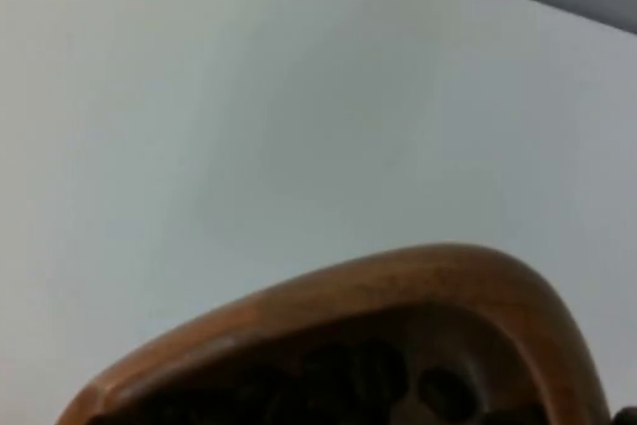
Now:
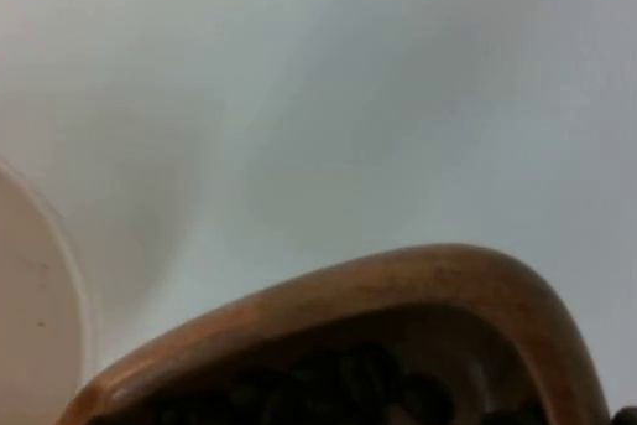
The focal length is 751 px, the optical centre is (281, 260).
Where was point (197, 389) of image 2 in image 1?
moved
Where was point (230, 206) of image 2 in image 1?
out of view
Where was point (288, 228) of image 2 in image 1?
out of view
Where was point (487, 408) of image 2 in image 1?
on the gripper
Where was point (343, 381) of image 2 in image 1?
moved
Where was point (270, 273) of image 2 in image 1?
out of view
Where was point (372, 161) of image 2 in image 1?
out of view
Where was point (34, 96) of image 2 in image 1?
out of view
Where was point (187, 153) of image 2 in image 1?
out of view
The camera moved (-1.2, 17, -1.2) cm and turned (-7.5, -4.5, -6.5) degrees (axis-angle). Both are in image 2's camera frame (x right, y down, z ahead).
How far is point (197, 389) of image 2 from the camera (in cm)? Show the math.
Match in image 1: it moved, so can't triangulate
Depth by eye ≈ 13.7 cm
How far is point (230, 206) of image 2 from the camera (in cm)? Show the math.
Match in image 1: out of view, so can't triangulate
Depth by eye ≈ 38.7 cm
